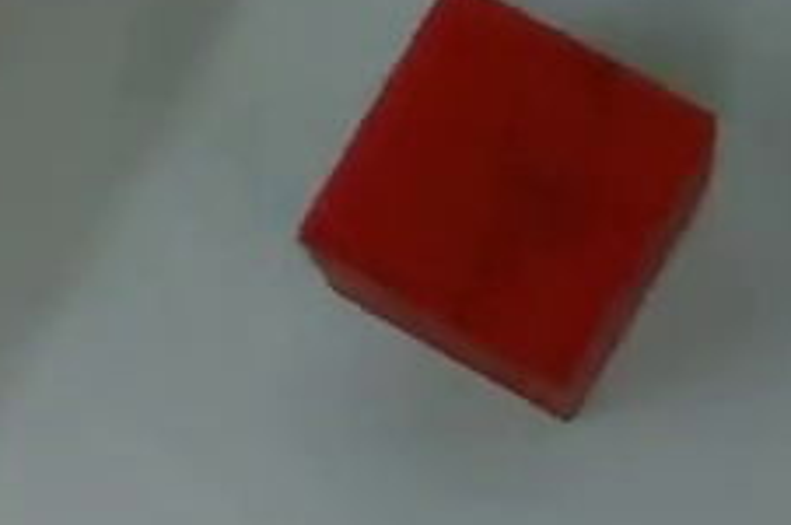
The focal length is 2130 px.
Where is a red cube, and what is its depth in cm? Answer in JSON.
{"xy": [516, 187], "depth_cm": 33.0}
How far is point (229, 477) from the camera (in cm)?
37.3
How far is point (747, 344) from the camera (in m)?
0.372
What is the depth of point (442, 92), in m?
0.334
